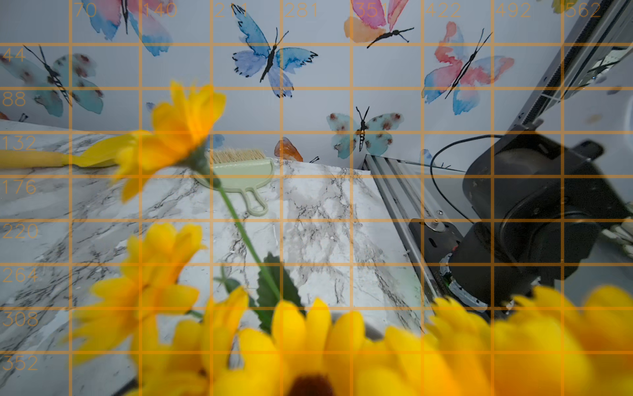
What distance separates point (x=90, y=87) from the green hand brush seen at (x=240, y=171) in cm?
31.8 cm.

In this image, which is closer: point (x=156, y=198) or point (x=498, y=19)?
Point (x=156, y=198).

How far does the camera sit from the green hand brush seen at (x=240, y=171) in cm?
33.7 cm.

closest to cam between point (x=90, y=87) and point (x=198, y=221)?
Point (x=198, y=221).

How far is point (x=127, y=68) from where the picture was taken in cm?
38.2 cm.

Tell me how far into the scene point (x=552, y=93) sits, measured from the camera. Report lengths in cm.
40.8 cm.

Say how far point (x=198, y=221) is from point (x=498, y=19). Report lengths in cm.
54.7 cm.

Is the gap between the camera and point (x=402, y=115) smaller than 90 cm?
Yes.

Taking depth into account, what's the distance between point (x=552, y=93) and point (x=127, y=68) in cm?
75.8 cm.

